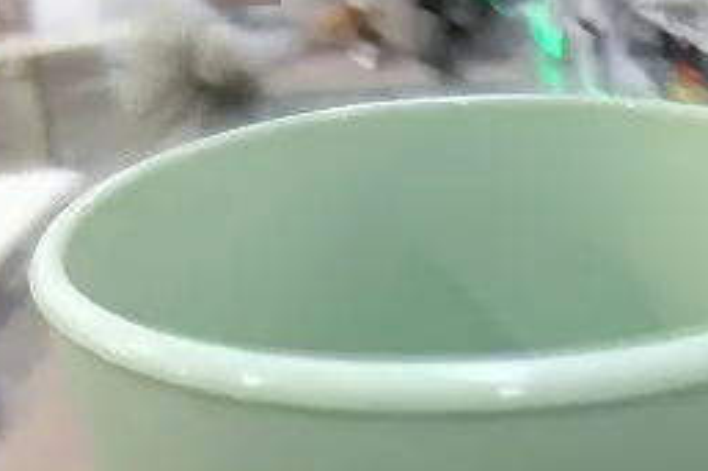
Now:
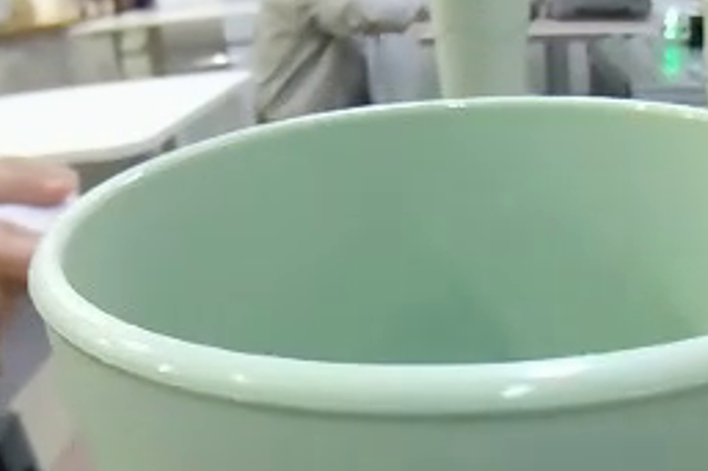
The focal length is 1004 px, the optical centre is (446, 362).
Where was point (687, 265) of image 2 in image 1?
moved
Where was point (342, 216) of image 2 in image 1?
moved
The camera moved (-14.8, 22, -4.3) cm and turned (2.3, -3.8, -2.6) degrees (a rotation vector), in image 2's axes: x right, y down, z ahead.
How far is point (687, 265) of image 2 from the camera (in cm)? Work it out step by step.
Same point in image 1: it moved, so can't triangulate
Estimated depth ≈ 11.5 cm
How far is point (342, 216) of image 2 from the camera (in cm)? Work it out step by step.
Same point in image 1: it moved, so can't triangulate
Estimated depth ≈ 12.0 cm
